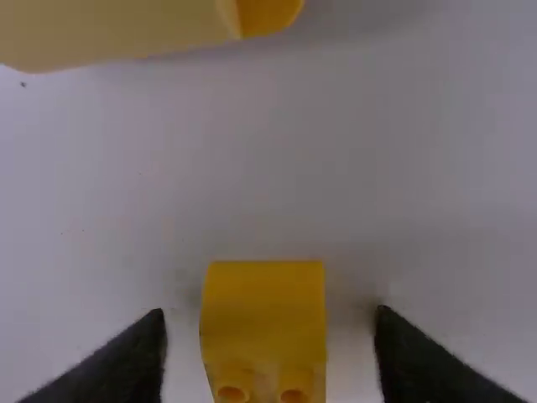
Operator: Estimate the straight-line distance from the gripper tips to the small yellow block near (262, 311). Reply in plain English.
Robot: The small yellow block near (262, 311) is located 19 mm from the end effector's fingertips.
